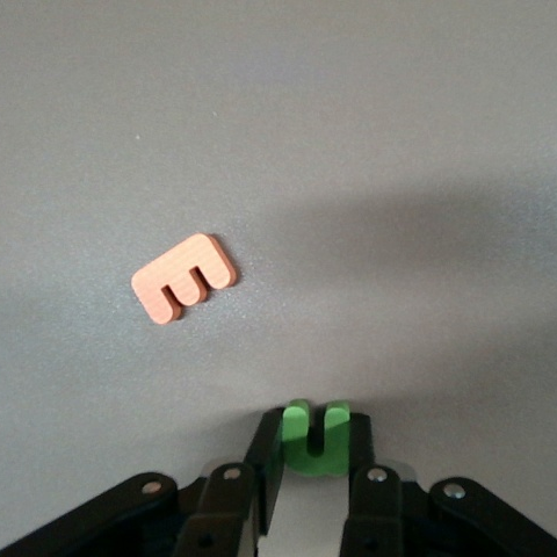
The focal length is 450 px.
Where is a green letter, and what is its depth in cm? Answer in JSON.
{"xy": [316, 438], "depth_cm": 15.9}
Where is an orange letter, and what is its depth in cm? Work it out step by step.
Location: (185, 277)
Opposite edges: (141, 305), (225, 252)
Size in the image = √((225 − 141)² + (305 − 252)²) = 99 px
True size ≈ 3.4 cm
Depth = focal length × true size / size in the image = 450 × 3.4 / 99 = 15.5 cm
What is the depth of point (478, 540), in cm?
9.5
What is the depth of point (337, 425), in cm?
15.1
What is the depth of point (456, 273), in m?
0.15
